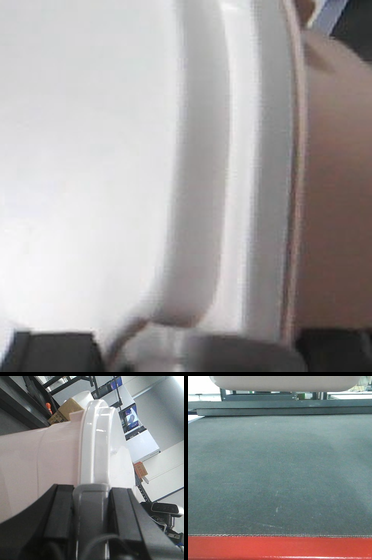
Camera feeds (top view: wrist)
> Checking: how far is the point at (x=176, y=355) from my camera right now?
0.101 m
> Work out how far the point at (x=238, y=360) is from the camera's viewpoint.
0.101 m
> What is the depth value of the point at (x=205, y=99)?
0.114 m
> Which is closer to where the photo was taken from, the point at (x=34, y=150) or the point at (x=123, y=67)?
the point at (x=123, y=67)
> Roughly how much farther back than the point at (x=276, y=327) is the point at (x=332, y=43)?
0.034 m
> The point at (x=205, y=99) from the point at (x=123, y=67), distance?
0.021 m
